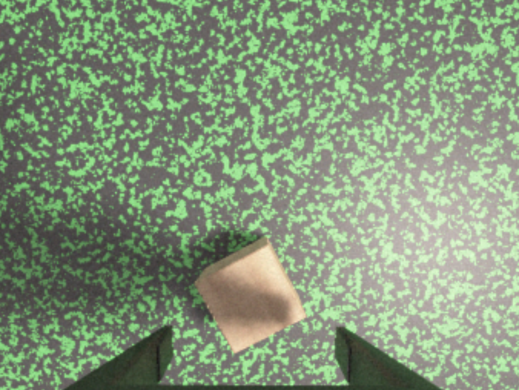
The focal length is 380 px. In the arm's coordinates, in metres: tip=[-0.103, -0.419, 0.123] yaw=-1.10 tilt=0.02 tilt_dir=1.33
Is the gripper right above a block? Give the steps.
Block: at (249, 295)
Where the gripper would land: (254, 317)
Offset right in the picture ≈ -0.003 m
Offset up in the picture ≈ 0.010 m
Picture right, in the arm's axes = (cos(yaw), sin(yaw)) = (cos(-1.10), sin(-1.10)) = (0.454, -0.891)
Picture up, in the arm's axes = (-sin(yaw), cos(yaw)) = (0.891, 0.454)
Move = offset right × picture right + offset up × picture up = -0.003 × (0.454, -0.891) + 0.010 × (0.891, 0.454) = (0.008, 0.007) m
Target = tip + move = (-0.103, -0.419) + (0.008, 0.007) = (-0.095, -0.412) m
Distance to move = √(0.008² + 0.007²) = 0.011 m
Lined up (within 0.02 m)? 0.011 < 0.02, so yes
